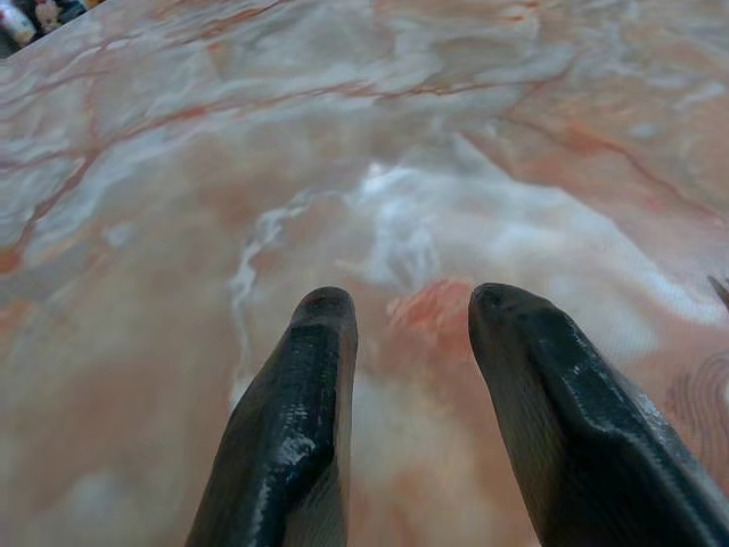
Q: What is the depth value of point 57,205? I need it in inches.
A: approx. 11.9 in
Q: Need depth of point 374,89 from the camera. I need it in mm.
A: approx. 311 mm
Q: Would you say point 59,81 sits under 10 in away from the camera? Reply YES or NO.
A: NO
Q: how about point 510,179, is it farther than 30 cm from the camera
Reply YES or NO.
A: NO
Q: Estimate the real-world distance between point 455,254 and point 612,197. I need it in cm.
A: approx. 7.6 cm
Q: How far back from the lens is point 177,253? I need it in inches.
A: approx. 9.5 in
